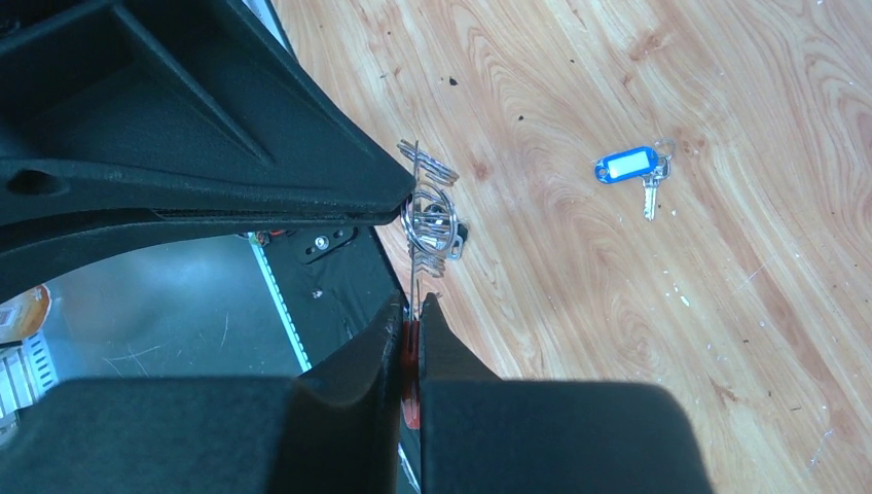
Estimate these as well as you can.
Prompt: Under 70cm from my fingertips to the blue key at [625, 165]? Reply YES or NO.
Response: YES

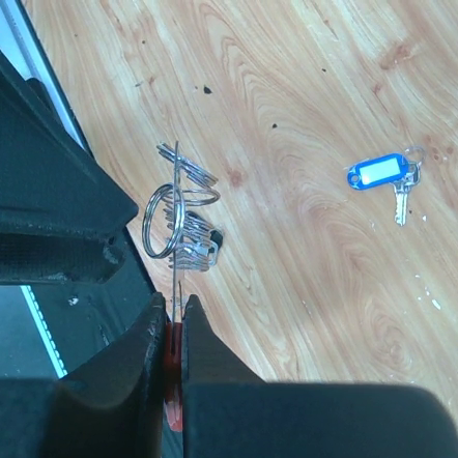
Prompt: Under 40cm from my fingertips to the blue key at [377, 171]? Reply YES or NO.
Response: YES

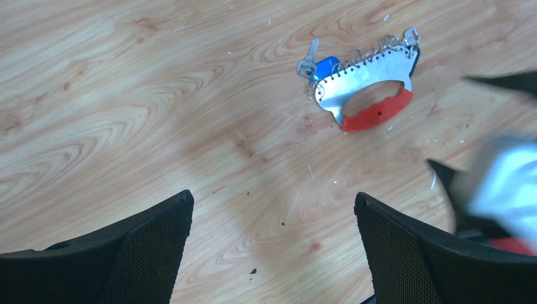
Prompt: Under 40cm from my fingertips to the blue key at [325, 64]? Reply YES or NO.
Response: YES

